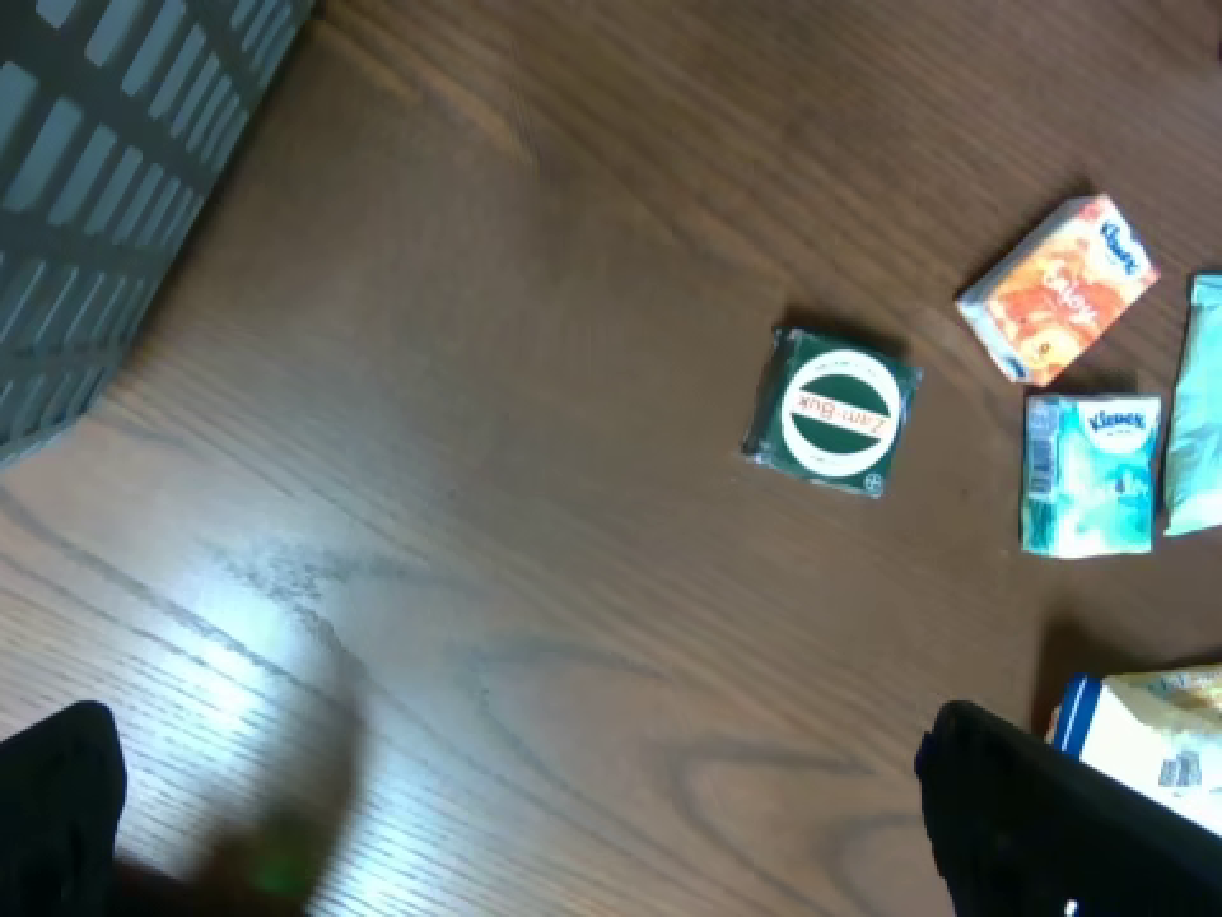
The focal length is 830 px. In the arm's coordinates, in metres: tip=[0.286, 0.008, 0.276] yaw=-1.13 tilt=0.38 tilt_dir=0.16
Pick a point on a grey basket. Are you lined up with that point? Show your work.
Grey basket: at (19, 156)
Where the gripper would land: (442, 477)
Offset right in the picture ≈ -0.093 m
Offset up in the picture ≈ 0.088 m
Picture right, in the arm's axes = (cos(yaw), sin(yaw)) = (cos(-1.13), sin(-1.13)) = (0.427, -0.904)
Picture up, in the arm's axes = (-sin(yaw), cos(yaw)) = (0.904, 0.427)
Move = offset right · picture right + offset up · picture up = -0.093 · (0.427, -0.904) + 0.088 · (0.904, 0.427) = (0.040, 0.122) m
New position = tip + move = (0.286, 0.008) + (0.040, 0.122) = (0.326, 0.130) m
Length of the move = √(0.040² + 0.122²) = 0.128 m
Lined up (within 0.02 m)? 0.128 ≥ 0.02, so no
